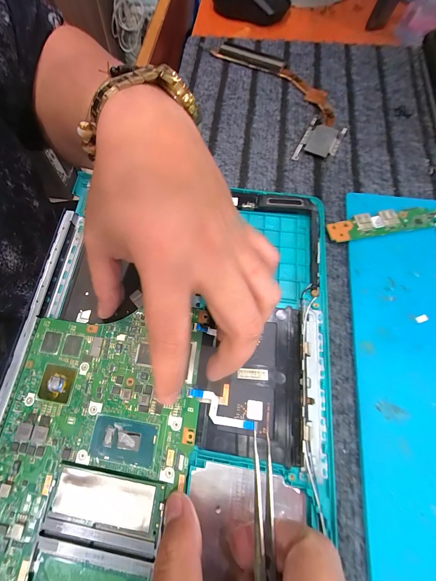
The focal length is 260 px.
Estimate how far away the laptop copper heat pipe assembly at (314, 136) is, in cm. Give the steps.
Edge pixels: (231, 41), (322, 159)
Real size ≈ 16.6 cm
Size in the image = √((322 - 231)² + (159 - 41)²) = 149 px
Distance from the camera = focal length · real size / size in the image = 260 · 16.6 / 149 = 29.0 cm
